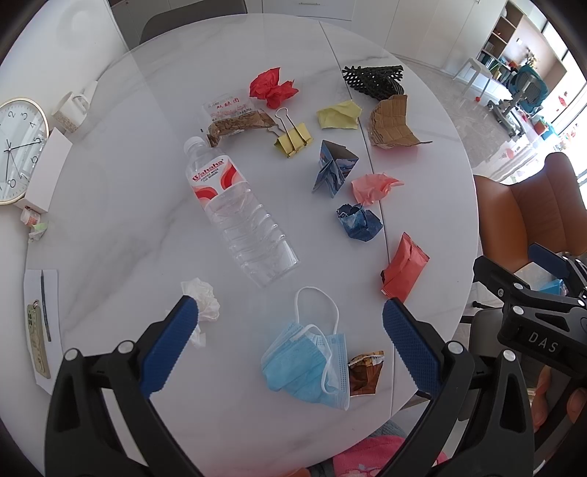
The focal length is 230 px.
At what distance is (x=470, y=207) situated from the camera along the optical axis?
30.6 centimetres

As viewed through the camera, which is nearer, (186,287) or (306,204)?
(186,287)

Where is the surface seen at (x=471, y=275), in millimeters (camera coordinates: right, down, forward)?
(299, 59, 275)

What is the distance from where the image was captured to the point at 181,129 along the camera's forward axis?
341 millimetres

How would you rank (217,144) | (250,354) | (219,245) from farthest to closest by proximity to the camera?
1. (217,144)
2. (219,245)
3. (250,354)

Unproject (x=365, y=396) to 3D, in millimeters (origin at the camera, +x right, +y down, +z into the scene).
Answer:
(101, 209, 233)

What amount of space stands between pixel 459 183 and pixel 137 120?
65.8cm

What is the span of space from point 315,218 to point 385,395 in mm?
267

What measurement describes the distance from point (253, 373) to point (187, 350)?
0.093 m

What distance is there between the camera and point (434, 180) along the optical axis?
31.8cm

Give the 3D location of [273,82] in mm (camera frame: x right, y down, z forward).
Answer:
(-28, -272, 322)

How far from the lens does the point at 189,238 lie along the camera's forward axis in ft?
0.948

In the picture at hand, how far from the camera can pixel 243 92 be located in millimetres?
321

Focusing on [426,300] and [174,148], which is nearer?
[426,300]

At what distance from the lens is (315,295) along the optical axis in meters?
0.271

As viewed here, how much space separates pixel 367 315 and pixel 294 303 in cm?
9.5

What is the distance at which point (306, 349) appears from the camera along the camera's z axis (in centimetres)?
20.5

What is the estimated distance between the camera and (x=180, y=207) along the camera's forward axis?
0.301m

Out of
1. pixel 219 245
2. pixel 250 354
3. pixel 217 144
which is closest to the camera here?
pixel 250 354

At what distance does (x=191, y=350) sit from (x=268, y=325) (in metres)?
0.112

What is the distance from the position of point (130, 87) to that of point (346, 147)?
1.953 feet

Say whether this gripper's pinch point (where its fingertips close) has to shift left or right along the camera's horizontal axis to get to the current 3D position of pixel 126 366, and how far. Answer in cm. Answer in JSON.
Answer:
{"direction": "left", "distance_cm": 5.4}

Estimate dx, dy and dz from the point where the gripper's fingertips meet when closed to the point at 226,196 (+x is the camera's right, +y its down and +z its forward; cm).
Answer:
(-7.0, -8.3, 11.3)

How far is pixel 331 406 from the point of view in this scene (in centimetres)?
19.9

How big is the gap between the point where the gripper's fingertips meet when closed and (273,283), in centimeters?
14.6

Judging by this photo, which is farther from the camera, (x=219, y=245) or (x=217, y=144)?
(x=217, y=144)

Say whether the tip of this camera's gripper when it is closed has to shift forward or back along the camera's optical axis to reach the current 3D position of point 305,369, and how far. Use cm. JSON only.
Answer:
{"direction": "forward", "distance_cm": 7.2}
